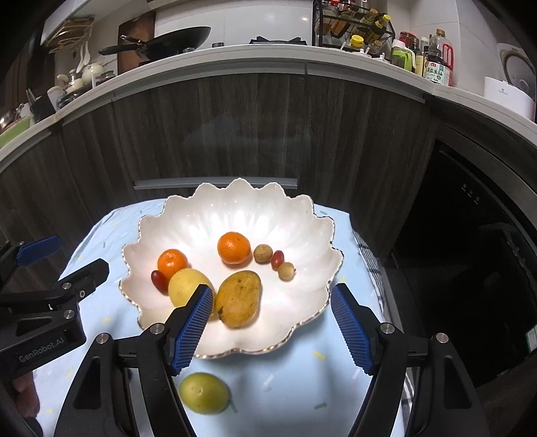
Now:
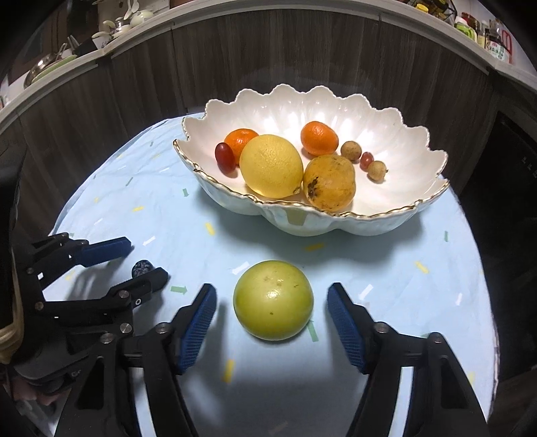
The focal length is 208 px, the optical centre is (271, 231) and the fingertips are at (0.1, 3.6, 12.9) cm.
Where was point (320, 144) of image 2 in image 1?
[233, 257]
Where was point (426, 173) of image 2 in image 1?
[326, 272]
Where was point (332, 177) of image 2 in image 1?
[233, 306]
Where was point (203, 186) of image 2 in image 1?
[141, 318]
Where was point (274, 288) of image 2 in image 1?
[197, 393]
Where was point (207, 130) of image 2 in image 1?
[144, 248]
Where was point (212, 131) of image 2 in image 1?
[148, 249]
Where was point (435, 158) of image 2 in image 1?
[335, 257]
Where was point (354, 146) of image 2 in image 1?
[264, 251]
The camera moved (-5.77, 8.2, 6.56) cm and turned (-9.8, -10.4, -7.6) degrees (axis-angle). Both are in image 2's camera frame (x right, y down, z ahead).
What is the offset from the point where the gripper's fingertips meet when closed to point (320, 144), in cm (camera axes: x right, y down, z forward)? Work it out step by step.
Same point in image 1: (233, 257)
Lens distortion: too large to triangulate
Estimated depth ≈ 21.6 cm
Right of the camera ≈ 5.6 cm
Down from the camera ≈ -9.9 cm
From the fingertips = (right, down, depth) − fingertips = (5.6, -9.9, 21.6) − (0.1, 3.6, 12.9) = (5.5, -13.5, 8.7) cm
Between the fingers? no
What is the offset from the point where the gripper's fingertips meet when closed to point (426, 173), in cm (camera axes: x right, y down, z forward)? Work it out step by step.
Same point in image 1: (326, 272)
Lens distortion: too large to triangulate
Estimated depth ≈ 15.8 cm
Right of the camera ≈ 15.4 cm
Down from the camera ≈ -5.8 cm
From the fingertips = (right, down, depth) − fingertips = (15.4, -5.8, 15.8) − (0.1, 3.6, 12.9) = (15.3, -9.4, 2.9) cm
Between the fingers? no
